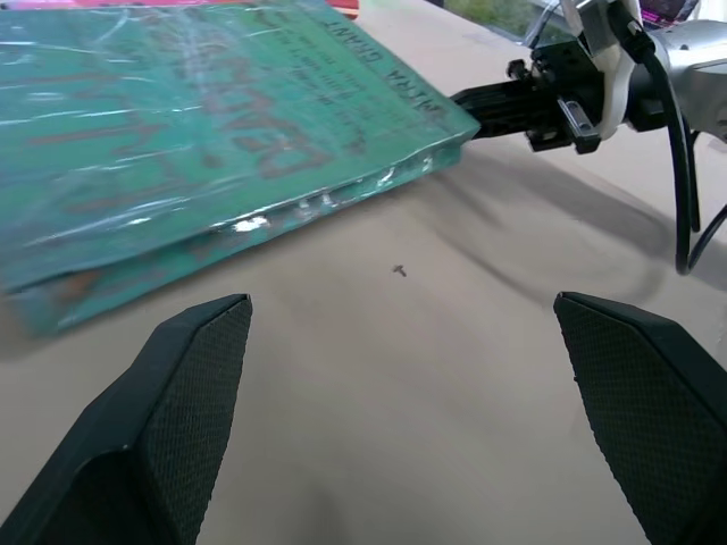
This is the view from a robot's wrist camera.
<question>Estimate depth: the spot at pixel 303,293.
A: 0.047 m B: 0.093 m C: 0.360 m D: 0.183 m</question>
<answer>D</answer>
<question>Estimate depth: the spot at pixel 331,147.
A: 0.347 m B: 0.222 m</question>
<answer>B</answer>
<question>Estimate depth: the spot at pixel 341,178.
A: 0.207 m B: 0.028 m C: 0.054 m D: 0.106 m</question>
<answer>A</answer>
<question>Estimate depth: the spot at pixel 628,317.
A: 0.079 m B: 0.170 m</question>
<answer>A</answer>
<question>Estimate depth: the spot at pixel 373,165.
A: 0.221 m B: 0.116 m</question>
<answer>A</answer>
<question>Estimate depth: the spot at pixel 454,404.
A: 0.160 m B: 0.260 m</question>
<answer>A</answer>
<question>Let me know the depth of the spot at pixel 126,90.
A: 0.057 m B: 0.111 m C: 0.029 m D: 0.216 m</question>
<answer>D</answer>
